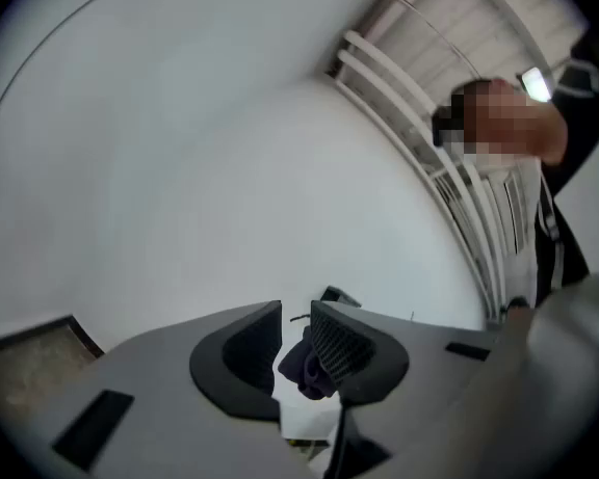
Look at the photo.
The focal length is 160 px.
- Give me the range from the camera to the spot at (319,112).
- 795 millimeters.
- How far back from the lens is the spot at (201,179)?
- 617 millimeters.
- depth check: the spot at (207,161) vs the spot at (376,274), which is farther
- The spot at (376,274).
- Looking at this photo, what's the depth of the spot at (389,168)?
- 891 millimeters.
- distance the spot at (201,179) and the spot at (319,112)
- 798 millimeters.
